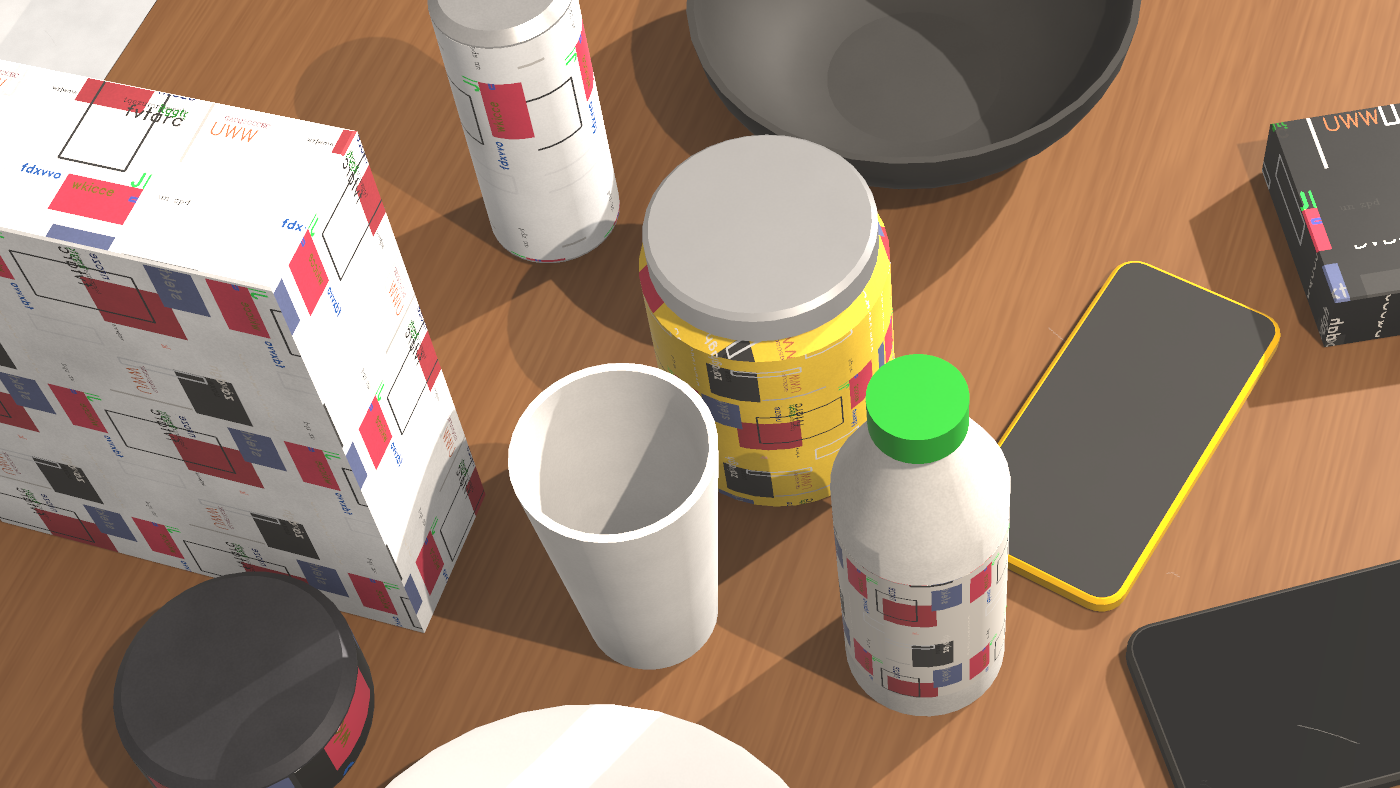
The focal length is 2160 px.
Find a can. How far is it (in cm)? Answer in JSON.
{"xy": [531, 122], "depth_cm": 79.2}
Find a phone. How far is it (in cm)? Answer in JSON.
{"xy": [1126, 429], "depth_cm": 78.8}
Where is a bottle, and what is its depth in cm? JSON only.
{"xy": [921, 541], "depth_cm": 64.8}
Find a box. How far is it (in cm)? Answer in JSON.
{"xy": [218, 348], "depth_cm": 64.6}
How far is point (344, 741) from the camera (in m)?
0.74
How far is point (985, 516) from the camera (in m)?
0.65
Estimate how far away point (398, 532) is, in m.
0.73
